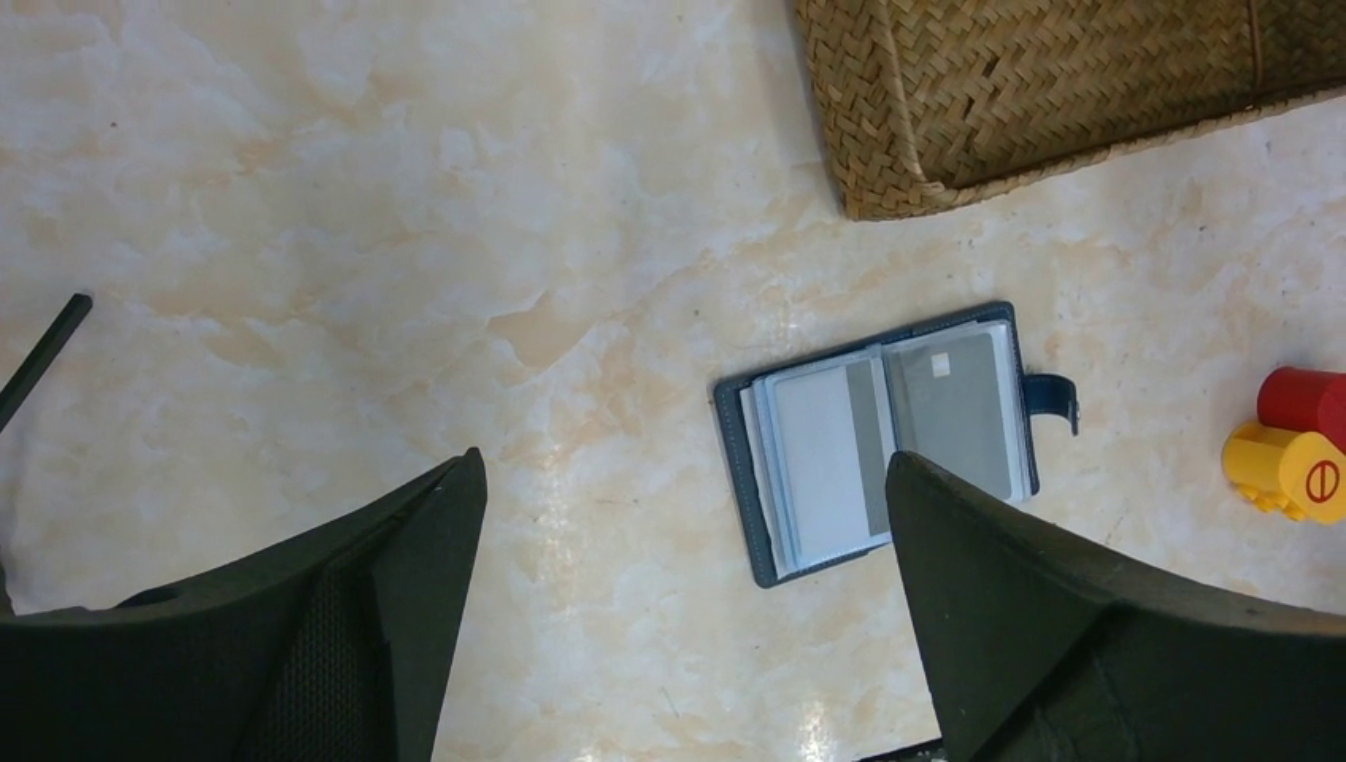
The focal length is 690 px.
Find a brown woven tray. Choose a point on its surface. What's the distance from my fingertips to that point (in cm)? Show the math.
Where the fingertips would meet: at (684, 470), depth ~ 14.9 cm
Brown woven tray: at (983, 94), depth ~ 32.5 cm
Ahead = object depth - fingertip depth = 32.5 - 14.9 = 17.6 cm
Right of the fingertips ~ 14.3 cm
Down from the fingertips ~ -15.6 cm
Straight-line distance = sqrt(ahead**2 + right**2 + down**2) = sqrt(17.6**2 + 14.3**2 + (-15.6)**2) = 27.5 cm
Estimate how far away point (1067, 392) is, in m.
0.325
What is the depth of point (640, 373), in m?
0.304
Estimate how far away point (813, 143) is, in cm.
30.9
